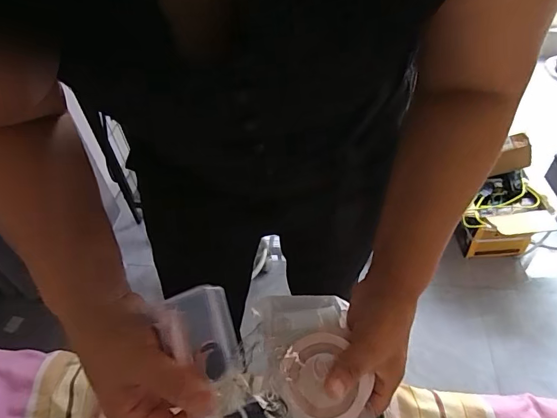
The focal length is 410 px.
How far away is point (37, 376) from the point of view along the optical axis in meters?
0.573

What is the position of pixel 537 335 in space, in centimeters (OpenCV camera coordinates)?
(77.1, 37.5, 118.1)

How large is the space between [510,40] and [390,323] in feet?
0.756

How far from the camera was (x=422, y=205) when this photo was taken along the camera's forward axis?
1.135 feet

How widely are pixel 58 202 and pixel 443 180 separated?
12.29 inches

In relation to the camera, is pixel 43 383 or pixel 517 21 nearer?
pixel 517 21

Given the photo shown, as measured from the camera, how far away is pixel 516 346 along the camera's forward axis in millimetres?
1150

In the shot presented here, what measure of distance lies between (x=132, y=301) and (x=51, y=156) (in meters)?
0.137

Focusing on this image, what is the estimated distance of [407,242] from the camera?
1.140ft

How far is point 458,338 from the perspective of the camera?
3.834 ft

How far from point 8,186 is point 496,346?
124.2cm

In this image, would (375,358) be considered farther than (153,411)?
Yes

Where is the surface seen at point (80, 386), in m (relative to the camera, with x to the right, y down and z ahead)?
(-0.267, 0.241, 0.565)

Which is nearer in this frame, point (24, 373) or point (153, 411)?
point (153, 411)

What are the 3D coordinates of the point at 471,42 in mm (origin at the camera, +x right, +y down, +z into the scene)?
(147, -126, 306)

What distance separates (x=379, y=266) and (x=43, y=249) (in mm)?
272

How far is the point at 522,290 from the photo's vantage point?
1327 millimetres

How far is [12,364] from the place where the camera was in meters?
0.594

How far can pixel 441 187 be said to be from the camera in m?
0.340

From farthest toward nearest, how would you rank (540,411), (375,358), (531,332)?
1. (531,332)
2. (540,411)
3. (375,358)

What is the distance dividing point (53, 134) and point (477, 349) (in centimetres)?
118.4

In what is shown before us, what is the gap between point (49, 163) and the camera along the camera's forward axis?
33.9 cm

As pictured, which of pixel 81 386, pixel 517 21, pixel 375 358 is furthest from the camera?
pixel 81 386
